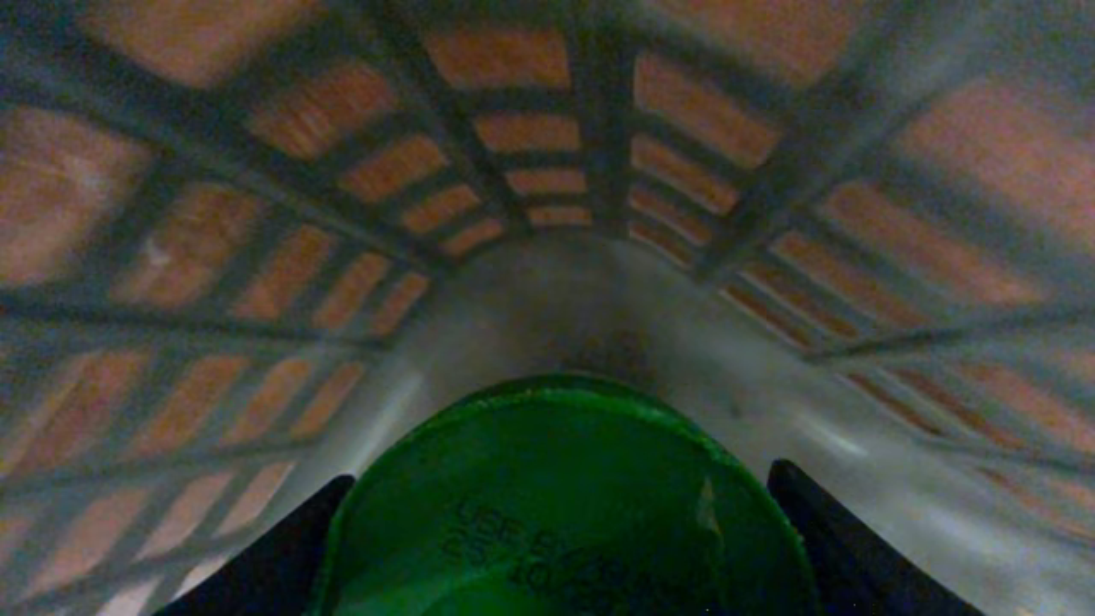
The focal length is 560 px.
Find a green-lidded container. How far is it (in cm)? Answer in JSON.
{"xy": [556, 503], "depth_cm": 7.5}
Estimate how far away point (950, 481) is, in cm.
14.9
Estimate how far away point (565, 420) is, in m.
0.080
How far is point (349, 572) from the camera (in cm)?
6.9
